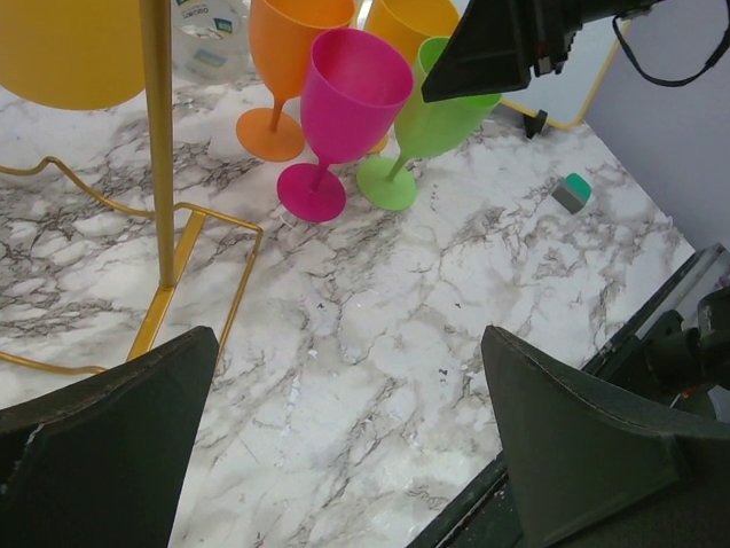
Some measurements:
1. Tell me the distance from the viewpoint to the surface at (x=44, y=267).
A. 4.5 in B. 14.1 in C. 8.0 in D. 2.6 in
B. 14.1 in
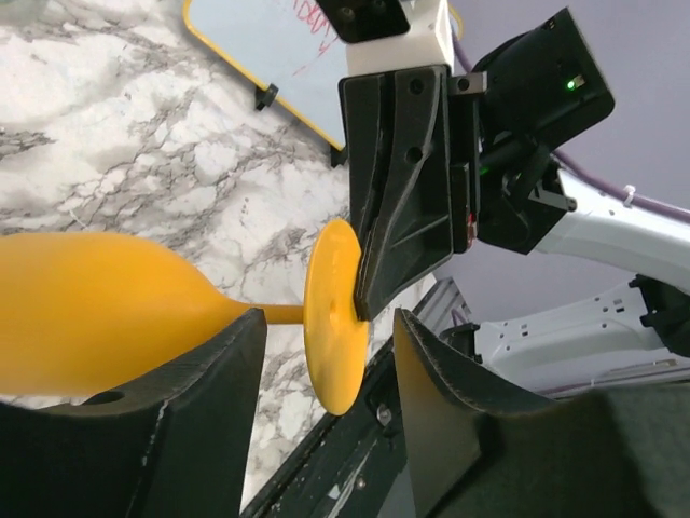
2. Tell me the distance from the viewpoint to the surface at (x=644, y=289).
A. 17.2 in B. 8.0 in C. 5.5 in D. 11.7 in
A. 17.2 in
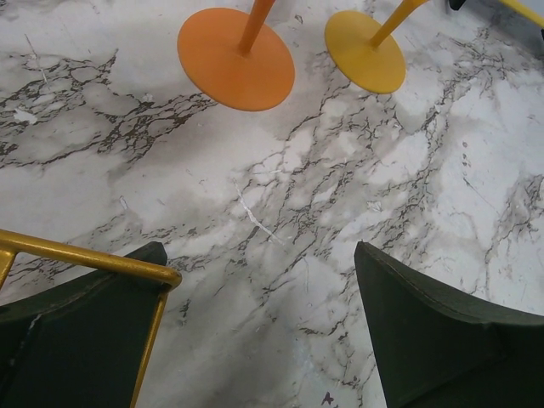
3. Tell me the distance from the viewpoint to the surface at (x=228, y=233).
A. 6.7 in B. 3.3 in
A. 6.7 in
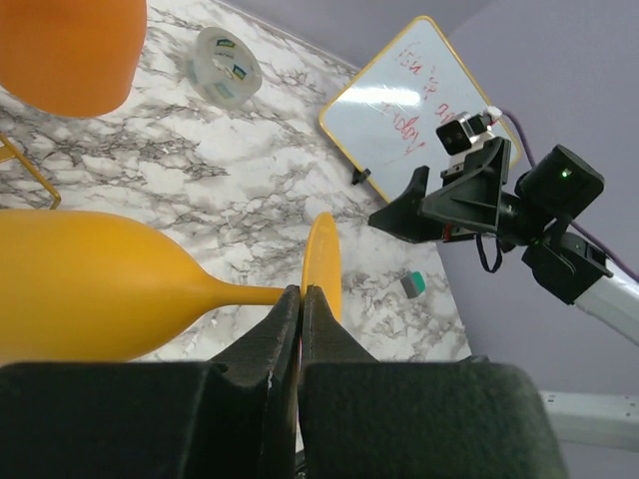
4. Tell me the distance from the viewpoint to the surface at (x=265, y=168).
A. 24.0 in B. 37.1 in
A. 24.0 in
